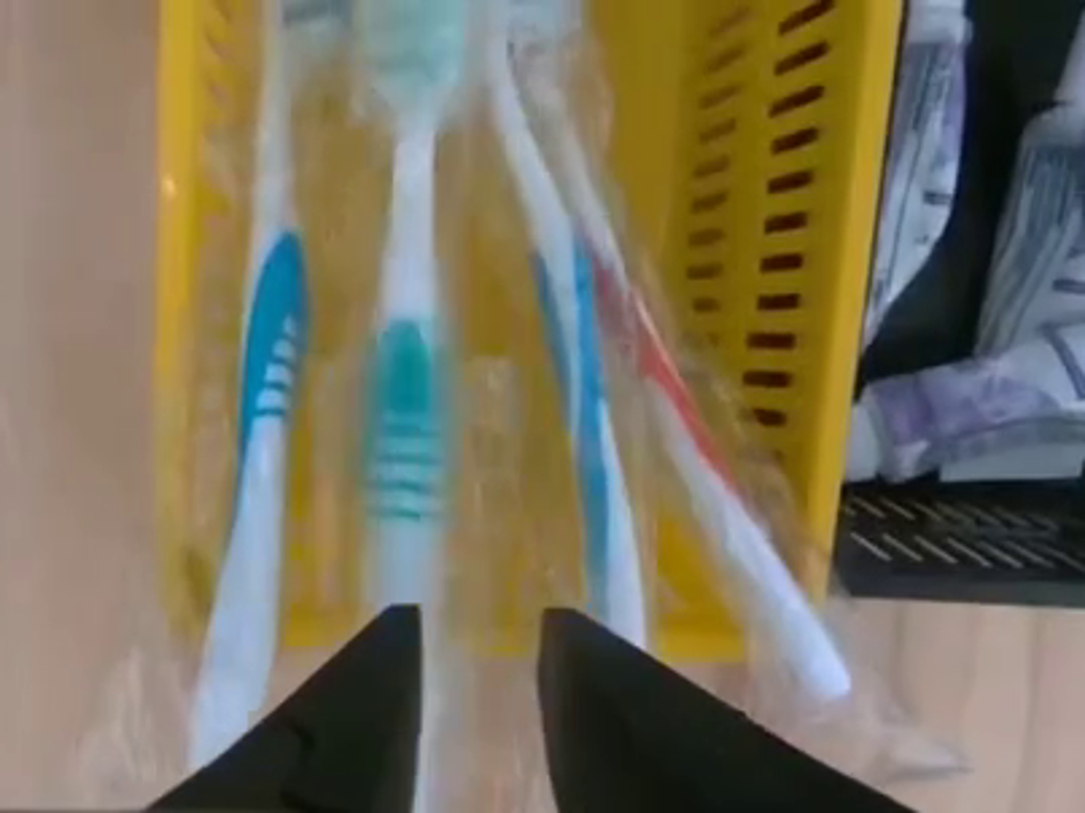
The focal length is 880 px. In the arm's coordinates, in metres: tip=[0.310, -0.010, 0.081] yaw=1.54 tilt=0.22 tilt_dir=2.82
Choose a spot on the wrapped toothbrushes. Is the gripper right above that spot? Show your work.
Wrapped toothbrushes: at (405, 405)
Going straight down, the gripper lands at: (465, 571)
Error right in the picture ≈ -0.010 m
Error up in the picture ≈ 0.027 m
Picture right, in the arm's axes = (cos(yaw), sin(yaw)) = (cos(1.54), sin(1.54)) = (0.031, 1.000)
Picture up, in the arm's axes = (-sin(yaw), cos(yaw)) = (-1.000, 0.031)
Move = error right × picture right + error up × picture up = -0.010 × (0.031, 1.000) + 0.027 × (-1.000, 0.031) = (-0.027, -0.009) m
Goal = tip + move = (0.310, -0.010) + (-0.027, -0.009) = (0.283, -0.019) m
Distance to move = √((-0.027)² + (-0.009)²) = 0.028 m
Lined up (within 0.02 m)? 0.028 ≥ 0.02, so no
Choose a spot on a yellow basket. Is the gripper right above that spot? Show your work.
Yellow basket: at (817, 243)
Going straight down, the gripper lands at: (465, 571)
Error right in the picture ≈ 0.059 m
Error up in the picture ≈ 0.054 m
Picture right, in the arm's axes = (cos(yaw), sin(yaw)) = (cos(1.54), sin(1.54)) = (0.031, 1.000)
Picture up, in the arm's axes = (-sin(yaw), cos(yaw)) = (-1.000, 0.031)
Move = error right × picture right + error up × picture up = 0.059 × (0.031, 1.000) + 0.054 × (-1.000, 0.031) = (-0.052, 0.061) m
Goal = tip + move = (0.310, -0.010) + (-0.052, 0.061) = (0.258, 0.051) m
Distance to move = √((-0.052)² + 0.061²) = 0.080 m
Lined up (within 0.02 m)? 0.080 ≥ 0.02, so no
